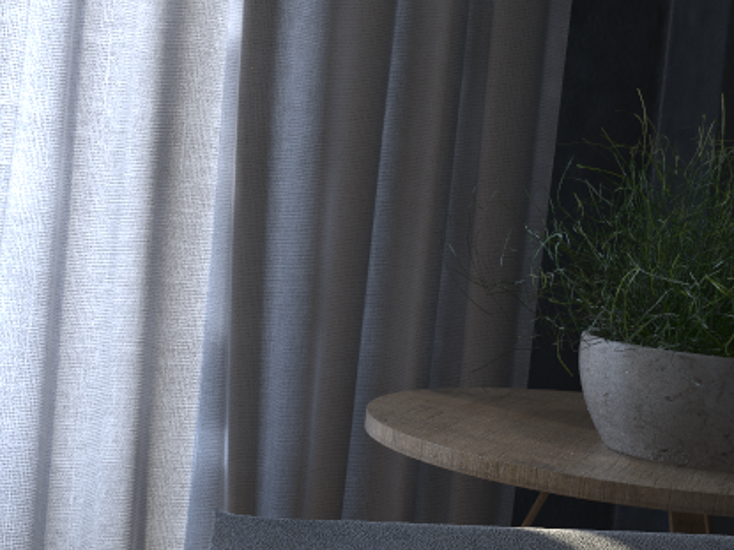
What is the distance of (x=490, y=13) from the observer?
7.32ft

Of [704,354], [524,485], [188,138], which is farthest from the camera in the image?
[188,138]

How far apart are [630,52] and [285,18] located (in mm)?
644

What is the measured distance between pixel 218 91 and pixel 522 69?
434 mm

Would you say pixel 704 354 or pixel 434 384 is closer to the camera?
pixel 704 354

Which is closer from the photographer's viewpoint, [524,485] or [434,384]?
[524,485]

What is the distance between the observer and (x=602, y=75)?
2469 millimetres

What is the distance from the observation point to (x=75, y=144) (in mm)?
2048

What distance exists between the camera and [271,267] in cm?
213

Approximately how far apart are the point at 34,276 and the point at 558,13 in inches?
32.7

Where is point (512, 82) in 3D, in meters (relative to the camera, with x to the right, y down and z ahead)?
(0.20, -0.27, 2.20)

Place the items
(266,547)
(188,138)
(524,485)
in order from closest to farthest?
1. (266,547)
2. (524,485)
3. (188,138)

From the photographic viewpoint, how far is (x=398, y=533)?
3.74ft

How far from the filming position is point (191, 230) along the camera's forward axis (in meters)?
2.09

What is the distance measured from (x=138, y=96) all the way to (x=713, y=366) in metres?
0.99

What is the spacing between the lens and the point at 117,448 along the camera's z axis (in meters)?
2.14

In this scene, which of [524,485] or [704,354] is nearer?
[524,485]

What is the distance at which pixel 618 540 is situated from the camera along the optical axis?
115cm

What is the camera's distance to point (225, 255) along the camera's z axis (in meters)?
2.16

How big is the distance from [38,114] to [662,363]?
3.29ft

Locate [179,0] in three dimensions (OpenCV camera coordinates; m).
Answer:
(-0.25, -0.36, 2.08)

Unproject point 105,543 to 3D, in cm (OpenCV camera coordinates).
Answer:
(-36, 37, 215)

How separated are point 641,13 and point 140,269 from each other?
914 millimetres
